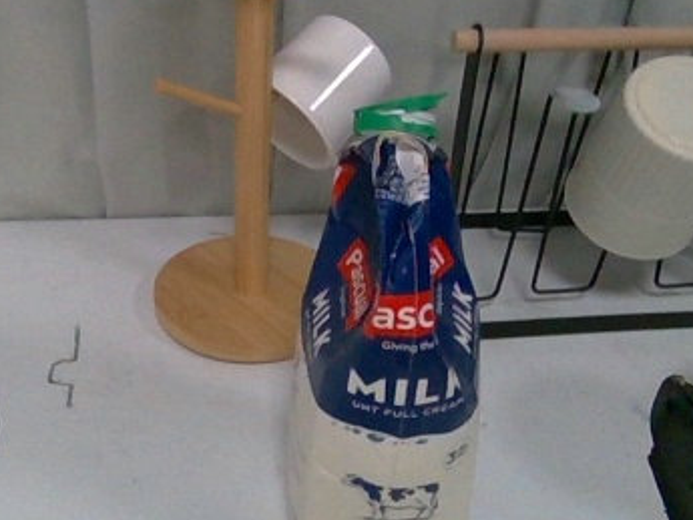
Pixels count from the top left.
sideways alignment to the milk (m): 0.042 to the right
the milk along-axis offset from the gripper tips (m): 0.128
